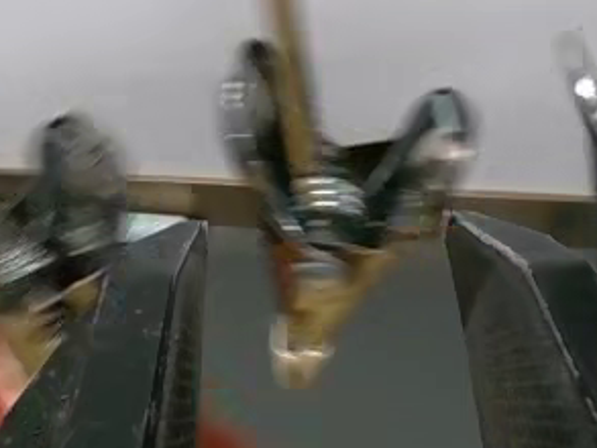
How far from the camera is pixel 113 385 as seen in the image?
7.0 centimetres

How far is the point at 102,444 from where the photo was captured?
0.214 ft

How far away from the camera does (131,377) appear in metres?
0.071

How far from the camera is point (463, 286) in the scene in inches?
3.90

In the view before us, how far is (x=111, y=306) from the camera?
79mm

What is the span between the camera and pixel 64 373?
73 mm

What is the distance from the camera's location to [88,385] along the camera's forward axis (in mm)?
70
